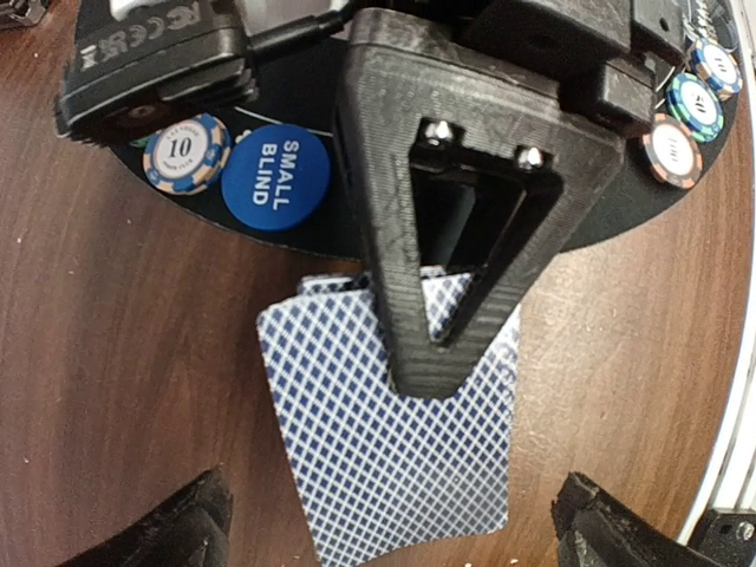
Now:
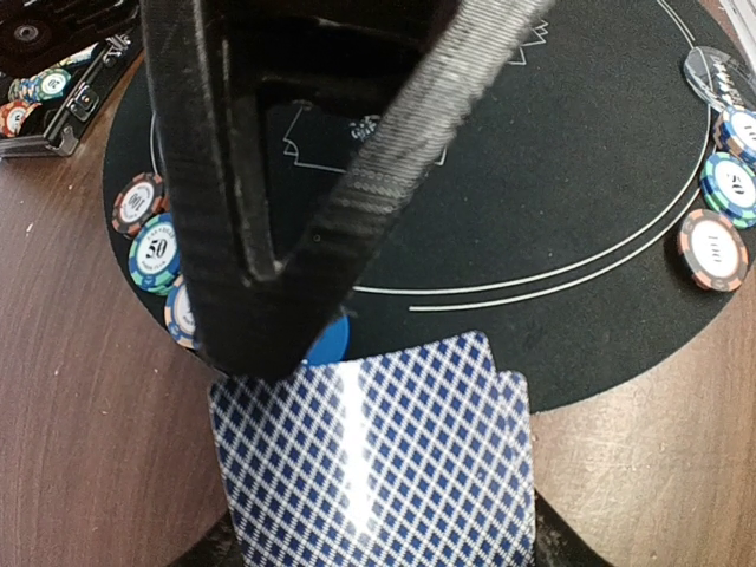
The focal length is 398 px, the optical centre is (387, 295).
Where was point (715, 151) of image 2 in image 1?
[683, 72]
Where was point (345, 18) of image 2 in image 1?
moved
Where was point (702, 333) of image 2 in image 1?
[654, 220]
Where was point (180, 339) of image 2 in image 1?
[158, 184]
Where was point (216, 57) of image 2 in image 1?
moved
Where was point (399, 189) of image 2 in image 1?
moved
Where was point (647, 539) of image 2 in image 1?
[598, 398]
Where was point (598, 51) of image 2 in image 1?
out of view
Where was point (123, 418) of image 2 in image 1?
[92, 275]
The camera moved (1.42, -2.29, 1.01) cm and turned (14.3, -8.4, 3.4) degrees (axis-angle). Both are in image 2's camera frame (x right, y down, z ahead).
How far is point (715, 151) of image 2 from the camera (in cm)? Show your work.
In image 1: (683, 72)
Lens distortion: too large to triangulate
Depth by eye ≈ 15.8 cm
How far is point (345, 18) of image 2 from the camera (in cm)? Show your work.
In image 1: it moved, so can't triangulate
Depth by eye ≈ 5.3 cm
